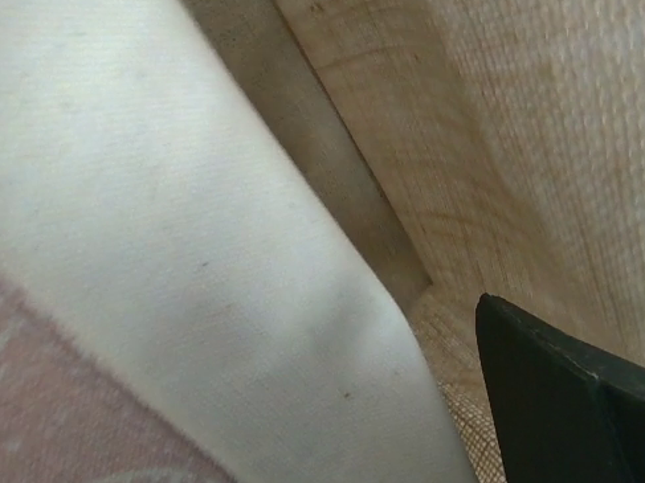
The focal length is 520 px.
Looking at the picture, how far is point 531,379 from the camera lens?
4.21 inches

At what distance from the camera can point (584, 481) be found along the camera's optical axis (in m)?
0.085

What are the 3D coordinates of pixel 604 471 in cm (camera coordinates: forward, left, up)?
(7.8, -4.4, -3.6)

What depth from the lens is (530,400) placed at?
10.8cm

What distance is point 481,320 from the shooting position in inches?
5.71

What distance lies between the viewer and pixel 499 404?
4.93 inches

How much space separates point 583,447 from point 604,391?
12mm

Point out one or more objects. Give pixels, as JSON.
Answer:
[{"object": "woven bag wall", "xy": [576, 121]}, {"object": "pale loop handle", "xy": [178, 253]}]

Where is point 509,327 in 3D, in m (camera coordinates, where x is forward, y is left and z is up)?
(0.121, -0.044, -0.020)

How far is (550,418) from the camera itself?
0.322ft

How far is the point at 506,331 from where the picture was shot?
123 millimetres

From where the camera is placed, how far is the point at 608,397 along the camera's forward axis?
7.8cm
